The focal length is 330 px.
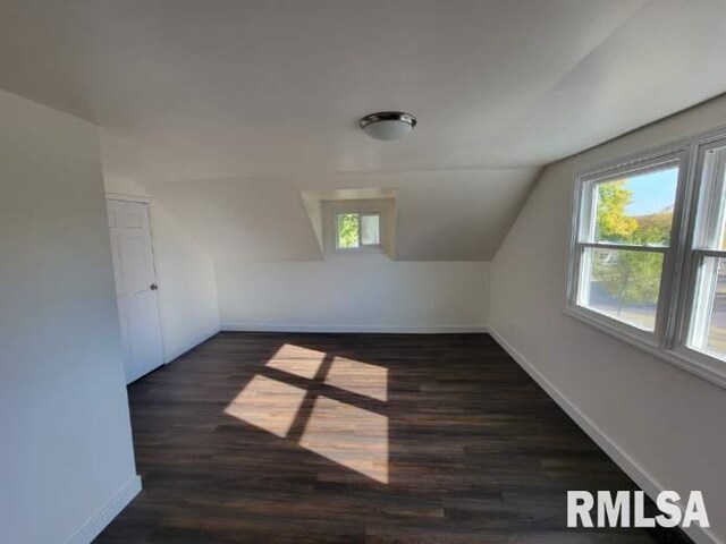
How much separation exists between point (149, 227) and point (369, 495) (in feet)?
11.0

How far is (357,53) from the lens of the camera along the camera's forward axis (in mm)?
1068

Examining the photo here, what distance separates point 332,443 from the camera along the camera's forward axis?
93.2 inches

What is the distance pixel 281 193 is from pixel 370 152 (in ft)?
4.47

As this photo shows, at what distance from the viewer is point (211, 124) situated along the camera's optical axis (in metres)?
1.75

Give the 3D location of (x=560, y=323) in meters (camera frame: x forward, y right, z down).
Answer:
(2.85, 1.69, 0.44)

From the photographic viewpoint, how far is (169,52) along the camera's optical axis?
3.37 feet

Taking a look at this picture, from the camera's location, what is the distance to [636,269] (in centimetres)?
209

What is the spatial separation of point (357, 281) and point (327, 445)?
104 inches

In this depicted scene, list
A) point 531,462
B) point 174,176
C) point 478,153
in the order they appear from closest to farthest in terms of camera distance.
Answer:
1. point 531,462
2. point 478,153
3. point 174,176

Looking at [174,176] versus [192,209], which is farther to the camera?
[192,209]

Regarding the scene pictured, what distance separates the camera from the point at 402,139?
214cm

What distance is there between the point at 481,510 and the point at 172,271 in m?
3.80

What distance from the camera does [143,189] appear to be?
345 centimetres

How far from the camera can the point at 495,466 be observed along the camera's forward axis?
212 cm

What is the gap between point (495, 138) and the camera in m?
2.14

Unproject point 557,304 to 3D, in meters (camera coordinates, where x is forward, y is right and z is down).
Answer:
(2.91, 1.70, 0.28)

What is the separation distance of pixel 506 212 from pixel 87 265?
3.64 meters

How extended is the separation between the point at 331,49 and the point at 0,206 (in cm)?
141

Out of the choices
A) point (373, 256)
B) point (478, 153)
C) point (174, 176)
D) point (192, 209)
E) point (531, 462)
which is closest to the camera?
point (531, 462)

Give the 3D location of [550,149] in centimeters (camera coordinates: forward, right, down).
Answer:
(243, 137, -90)

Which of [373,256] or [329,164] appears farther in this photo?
[373,256]

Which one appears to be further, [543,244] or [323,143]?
[543,244]
